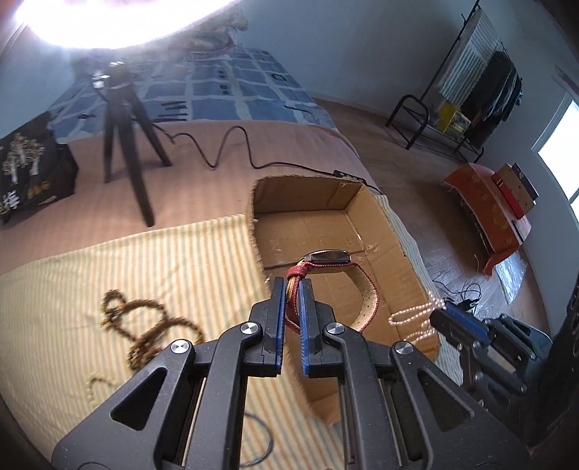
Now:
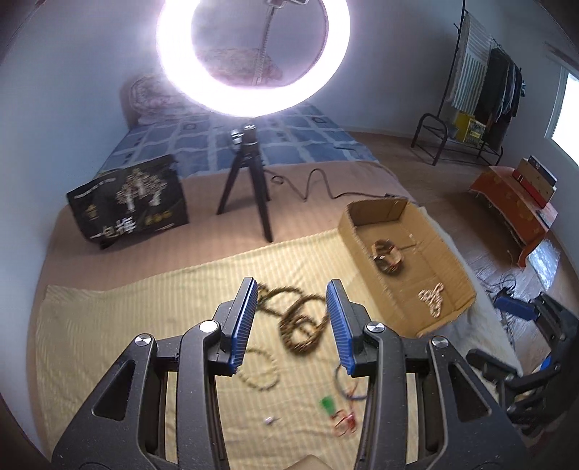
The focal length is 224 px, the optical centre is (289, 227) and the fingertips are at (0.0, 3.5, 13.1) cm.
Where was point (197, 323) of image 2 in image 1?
[55, 329]
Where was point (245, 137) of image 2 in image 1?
[111, 79]
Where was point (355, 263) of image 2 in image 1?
[257, 272]
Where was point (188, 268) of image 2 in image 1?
[54, 257]
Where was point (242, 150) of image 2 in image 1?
[109, 97]
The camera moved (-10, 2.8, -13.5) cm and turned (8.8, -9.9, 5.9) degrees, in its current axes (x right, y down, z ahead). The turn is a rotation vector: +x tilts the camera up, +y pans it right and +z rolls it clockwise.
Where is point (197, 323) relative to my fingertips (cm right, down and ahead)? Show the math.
Same point in image 1: (55, 329)
Lens distortion: too large to triangulate
Depth by eye ≈ 27.7 cm
Right of the camera ≈ -13.1 cm
Down from the camera ≈ 13.5 cm
Offset = (right, down, depth) - fingertips = (-13.1, 13.5, 27.7) - (0.0, 3.5, 13.1) = (-13.1, 10.0, 14.6) cm
Would the fingertips close on that exact spot? no
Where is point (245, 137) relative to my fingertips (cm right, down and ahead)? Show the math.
Same point in image 1: (111, 79)
Lens distortion: too large to triangulate
Depth by eye ≈ 31.2 cm
Right of the camera ≈ -6.6 cm
Down from the camera ≈ -13.6 cm
Offset = (right, down, depth) - fingertips = (-6.6, -13.6, 31.2) - (0.0, 3.5, 13.1) = (-6.6, -17.1, 18.1) cm
Would the fingertips close on that exact spot? no
